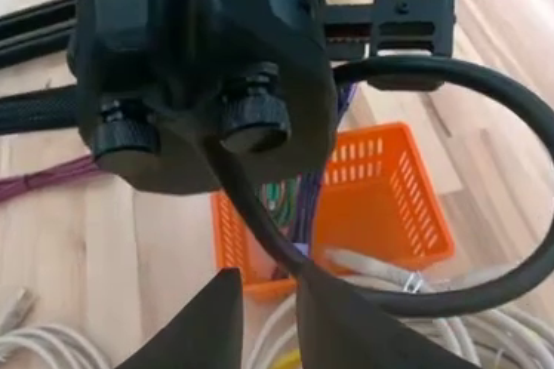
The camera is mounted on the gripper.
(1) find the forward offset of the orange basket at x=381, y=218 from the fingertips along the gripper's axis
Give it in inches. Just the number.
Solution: 10.1
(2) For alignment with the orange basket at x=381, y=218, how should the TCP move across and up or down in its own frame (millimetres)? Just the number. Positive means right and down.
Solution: +111, +88
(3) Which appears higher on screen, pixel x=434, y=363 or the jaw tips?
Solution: the jaw tips
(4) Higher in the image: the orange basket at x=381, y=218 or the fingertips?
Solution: the orange basket at x=381, y=218
